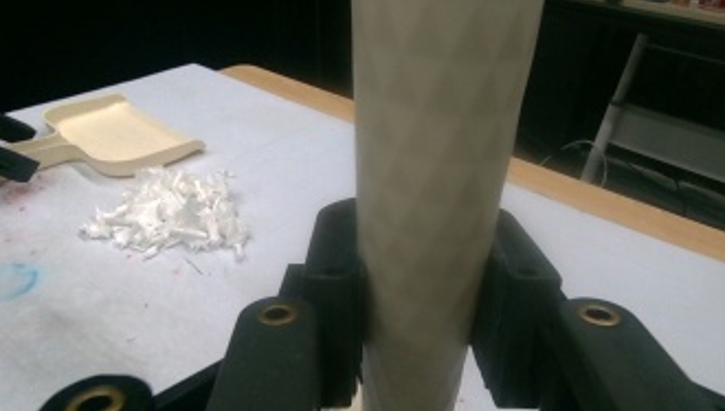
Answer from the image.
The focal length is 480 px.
<question>How far is the brush handle @ (447,128) from me, looking through this camera? (in inches)</question>
<answer>Approx. 2.5 inches</answer>
<question>How far is the spot at (216,176) from me, looking through this camera? (in inches)</question>
<answer>Approx. 18.4 inches</answer>
<question>How far is the spot at (95,205) from me, looking through this camera? (in inches)</question>
<answer>Approx. 16.6 inches</answer>
